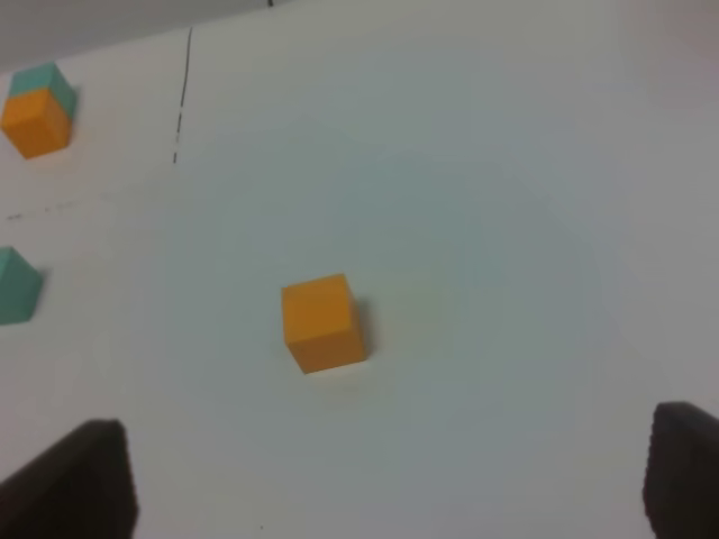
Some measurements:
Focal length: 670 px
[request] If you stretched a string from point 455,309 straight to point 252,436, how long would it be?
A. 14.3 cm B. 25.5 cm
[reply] A
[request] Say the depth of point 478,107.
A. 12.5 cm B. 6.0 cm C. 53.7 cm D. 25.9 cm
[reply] C
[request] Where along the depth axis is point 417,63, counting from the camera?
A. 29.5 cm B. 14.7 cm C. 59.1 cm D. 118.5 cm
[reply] C
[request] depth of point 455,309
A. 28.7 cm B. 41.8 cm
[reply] B
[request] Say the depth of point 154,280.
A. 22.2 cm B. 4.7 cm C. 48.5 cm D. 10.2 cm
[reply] C
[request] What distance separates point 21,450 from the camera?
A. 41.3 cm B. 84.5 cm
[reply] A
